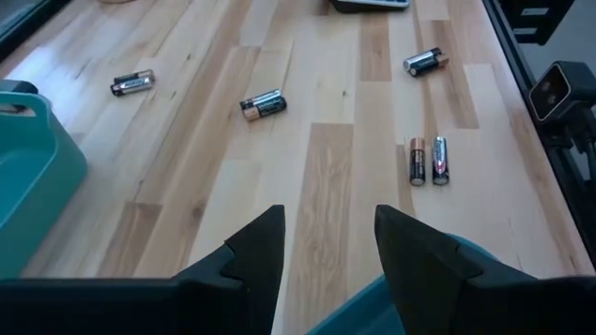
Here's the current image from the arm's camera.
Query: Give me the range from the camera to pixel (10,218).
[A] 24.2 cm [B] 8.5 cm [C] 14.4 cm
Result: A
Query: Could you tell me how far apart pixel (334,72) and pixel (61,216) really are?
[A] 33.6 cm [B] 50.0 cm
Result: A
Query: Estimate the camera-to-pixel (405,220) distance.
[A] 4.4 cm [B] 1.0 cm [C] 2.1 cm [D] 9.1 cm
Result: D
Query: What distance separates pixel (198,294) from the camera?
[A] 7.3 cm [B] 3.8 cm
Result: B
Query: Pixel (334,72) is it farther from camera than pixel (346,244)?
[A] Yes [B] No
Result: A
